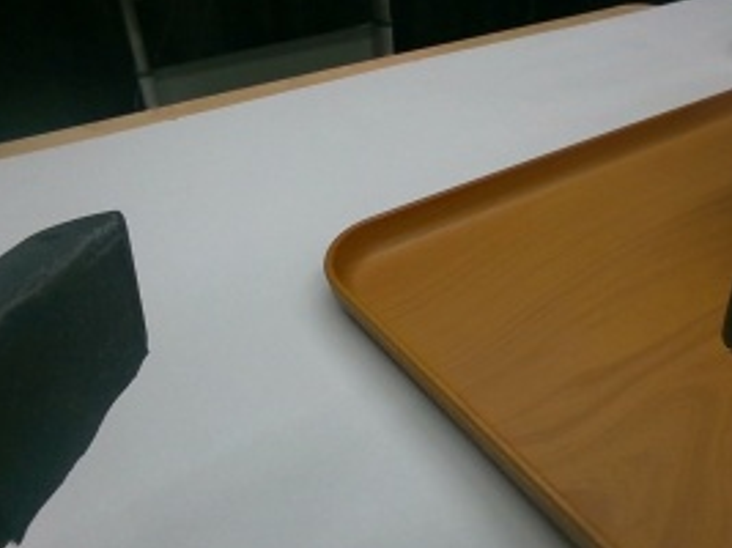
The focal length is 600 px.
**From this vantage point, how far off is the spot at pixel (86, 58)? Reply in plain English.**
From where the picture was taken, the spot at pixel (86, 58) is about 1567 millimeters away.

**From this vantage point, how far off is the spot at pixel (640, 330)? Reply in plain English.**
From where the picture was taken, the spot at pixel (640, 330) is about 191 millimeters away.

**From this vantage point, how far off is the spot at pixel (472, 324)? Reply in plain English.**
From where the picture was taken, the spot at pixel (472, 324) is about 200 millimeters away.

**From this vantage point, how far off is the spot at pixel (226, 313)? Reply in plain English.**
From where the picture was taken, the spot at pixel (226, 313) is about 221 millimeters away.

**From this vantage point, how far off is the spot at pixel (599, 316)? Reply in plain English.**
From where the picture was taken, the spot at pixel (599, 316) is about 198 millimeters away.

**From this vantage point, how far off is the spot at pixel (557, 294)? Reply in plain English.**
From where the picture was taken, the spot at pixel (557, 294) is about 210 millimeters away.

